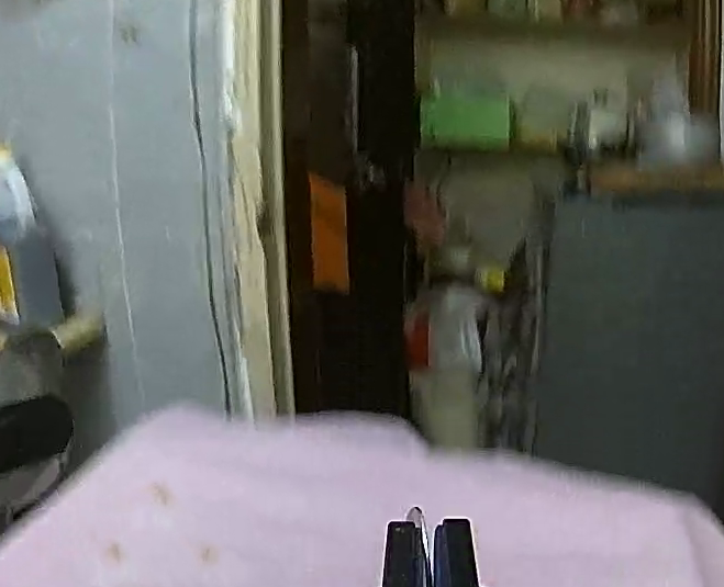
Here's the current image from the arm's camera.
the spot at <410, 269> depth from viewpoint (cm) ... 175.1
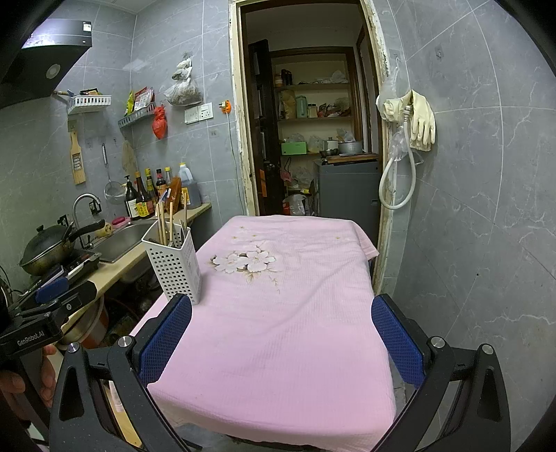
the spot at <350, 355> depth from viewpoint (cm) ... 28.3
